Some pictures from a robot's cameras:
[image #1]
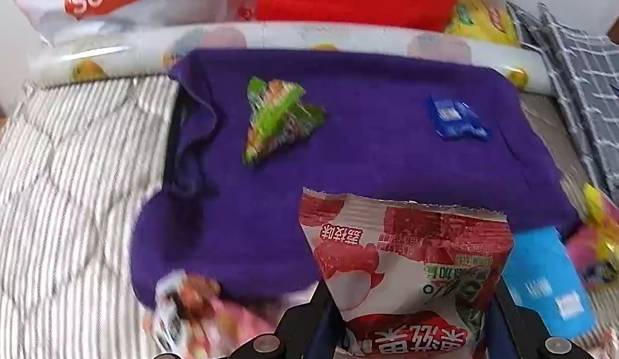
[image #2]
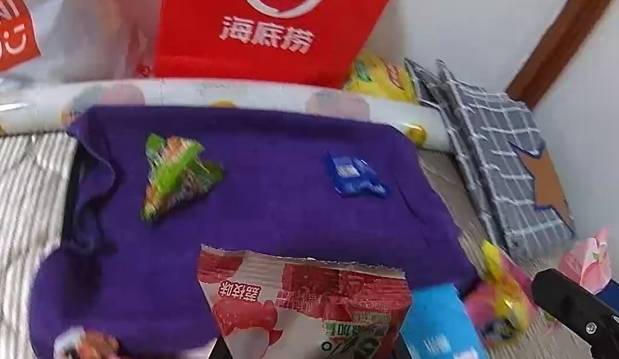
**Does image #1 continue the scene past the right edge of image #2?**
no

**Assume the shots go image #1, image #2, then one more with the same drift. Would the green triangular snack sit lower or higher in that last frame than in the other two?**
lower

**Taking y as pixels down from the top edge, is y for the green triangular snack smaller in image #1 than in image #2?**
yes

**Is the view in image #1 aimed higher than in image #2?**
no

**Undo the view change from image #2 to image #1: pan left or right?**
right

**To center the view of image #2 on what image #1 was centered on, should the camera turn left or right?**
left

